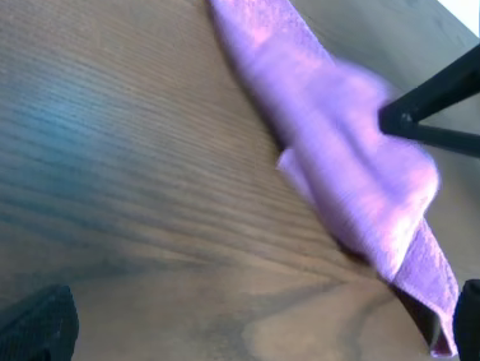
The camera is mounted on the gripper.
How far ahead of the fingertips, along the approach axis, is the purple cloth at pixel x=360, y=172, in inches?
Approx. 6.4 inches.
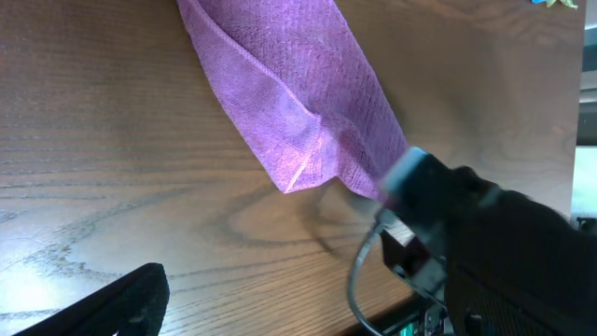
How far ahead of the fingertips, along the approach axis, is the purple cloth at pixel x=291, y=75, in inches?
Approx. 8.3 inches.
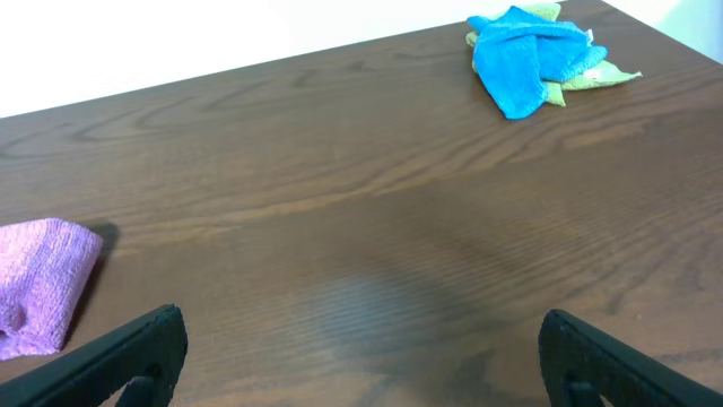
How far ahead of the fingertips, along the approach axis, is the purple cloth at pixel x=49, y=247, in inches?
Approx. 8.3 inches.
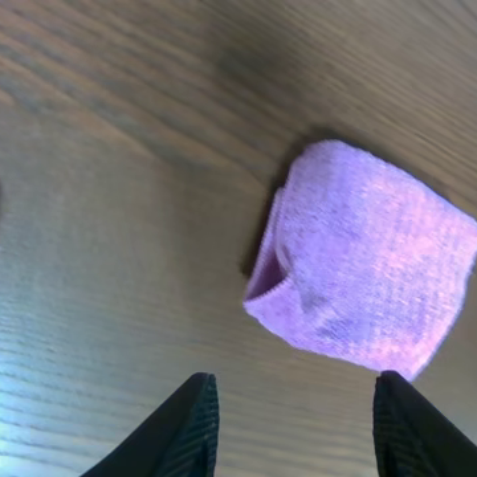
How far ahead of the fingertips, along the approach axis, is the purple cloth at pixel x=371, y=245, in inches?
Approx. 6.5 inches.
